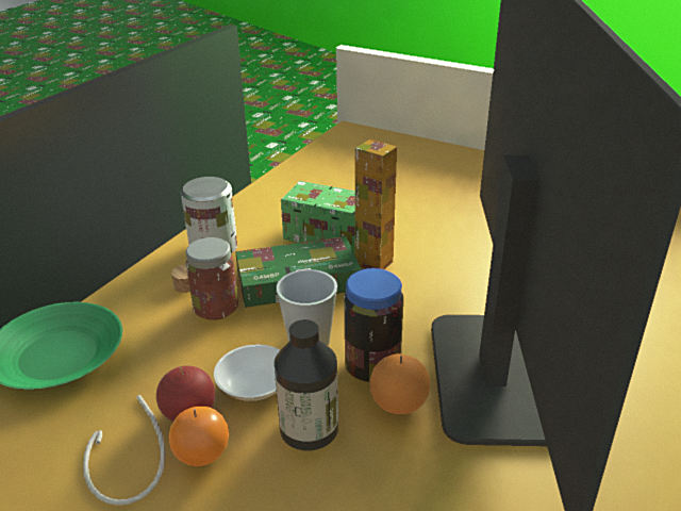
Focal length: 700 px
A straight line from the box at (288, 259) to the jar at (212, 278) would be fourteen centimetres long.
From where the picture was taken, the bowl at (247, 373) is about eighty-six centimetres away.
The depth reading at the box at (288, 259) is one hundred one centimetres.
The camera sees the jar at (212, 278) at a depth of ninety-one centimetres.
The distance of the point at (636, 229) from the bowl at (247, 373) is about fifty-four centimetres.
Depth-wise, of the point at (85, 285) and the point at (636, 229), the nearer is the point at (636, 229).
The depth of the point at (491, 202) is ninety-four centimetres.
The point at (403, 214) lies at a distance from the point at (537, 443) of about fifty-two centimetres.
